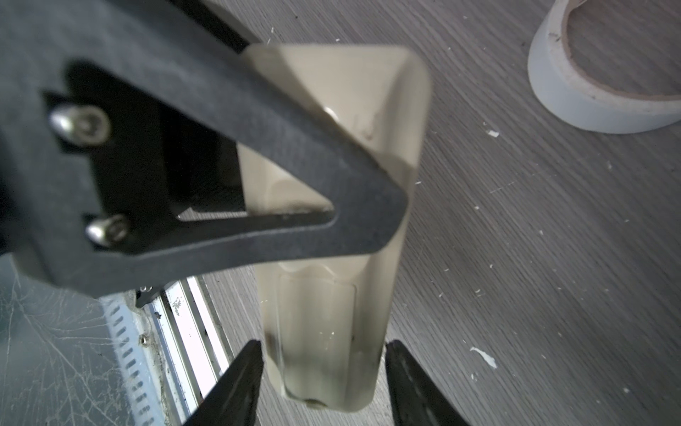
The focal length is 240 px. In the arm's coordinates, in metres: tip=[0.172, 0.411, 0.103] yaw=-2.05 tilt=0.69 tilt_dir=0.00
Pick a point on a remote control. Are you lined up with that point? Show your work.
Remote control: at (324, 313)
Going straight down, the gripper lands at: (322, 352)
Offset right in the picture ~ 0.009 m
Offset up in the picture ~ 0.019 m
Picture right, in the arm's axes = (cos(yaw), sin(yaw)) = (cos(-2.05), sin(-2.05)) = (-0.461, -0.887)
Picture up, in the arm's axes = (-sin(yaw), cos(yaw)) = (0.887, -0.461)
Move = offset right * picture right + offset up * picture up = 0.009 * (-0.461, -0.887) + 0.019 * (0.887, -0.461) = (0.013, -0.017) m
Target = tip + move = (0.172, 0.411) + (0.013, -0.017) = (0.185, 0.394) m
Distance to move = sqrt(0.013**2 + (-0.017)**2) = 0.021 m
Lined up (within 0.02 m)? 0.021 >= 0.02, so no
